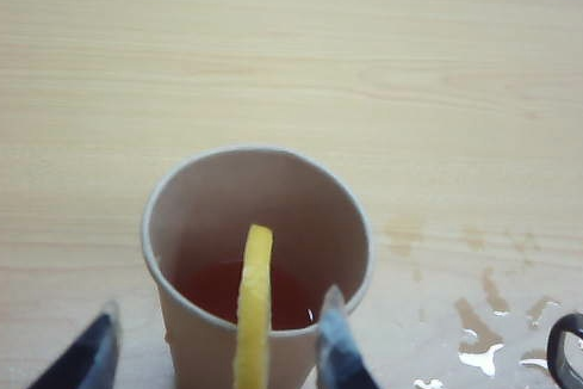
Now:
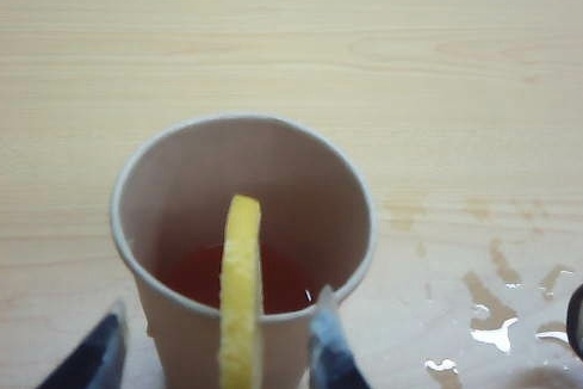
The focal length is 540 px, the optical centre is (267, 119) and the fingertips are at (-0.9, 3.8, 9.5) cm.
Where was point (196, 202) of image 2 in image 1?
[213, 223]
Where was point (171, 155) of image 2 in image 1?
[193, 181]
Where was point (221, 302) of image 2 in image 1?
[238, 319]
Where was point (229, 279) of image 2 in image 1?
[245, 299]
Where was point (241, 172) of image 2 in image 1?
[254, 198]
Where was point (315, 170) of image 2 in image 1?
[322, 199]
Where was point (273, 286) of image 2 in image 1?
[280, 304]
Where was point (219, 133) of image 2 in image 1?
[237, 162]
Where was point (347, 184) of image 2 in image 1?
[350, 215]
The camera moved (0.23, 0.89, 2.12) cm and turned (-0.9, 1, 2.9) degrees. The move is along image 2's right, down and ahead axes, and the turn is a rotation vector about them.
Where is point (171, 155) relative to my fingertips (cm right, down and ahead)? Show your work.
Same point in image 1: (193, 181)
Lens distortion: small
Corrected for the turn = (193, 181) rotated by (0.9, -1, -2.9) degrees = (187, 176)
Shift in y = 176 - 155 = 21 px
Pixels from centre = 176 - 119 = 57 px
Depth = (focal length * move down - pixels from centre * move ahead) / shift = (540 * 0.89 - 57 * 2.12) / 21 = (480.6 - 120.84) / 21 = 359.76 / 21 = 17.1 cm
Right of the camera = (x - centre x) * depth / focal length = (171 - 267) * 17.1 / 540 = -3.0 cm
Down from the camera = (y - centre y) * depth / focal length = (155 - 119) * 17.1 / 540 = 1.1 cm
Offset = (right, down, depth) - fingertips = (-3.0, 1.1, 17.1) - (-0.9, 3.8, 9.5) = (-2.1, -2.7, 7.6) cm
Between the fingers? no
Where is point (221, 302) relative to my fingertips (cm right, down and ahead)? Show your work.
Same point in image 1: (238, 319)
Lens distortion: small
Corrected for the turn = (238, 319) rotated by (0.9, -1, -2.9) degrees = (239, 311)
Shift in x = 239 - 221 = 18 px
Pixels from centre = 239 - 267 = -28 px
Depth = (focal length * move right - pixels from centre * move ahead) / shift = (540 * 0.23 - (-28) * 2.12) / 18 = (124.2 - (-59.36)) / 18 = 183.56 / 18 = 10.2 cm
Right of the camera = (x - centre x) * depth / focal length = (221 - 267) * 10.2 / 540 = -0.9 cm
Down from the camera = (y - centre y) * depth / focal length = (302 - 119) * 10.2 / 540 = 3.5 cm
Offset = (right, down, depth) - fingertips = (-0.9, 3.5, 10.2) - (-0.9, 3.8, 9.5) = (0.0, -0.3, 0.7) cm
Between the fingers? maybe
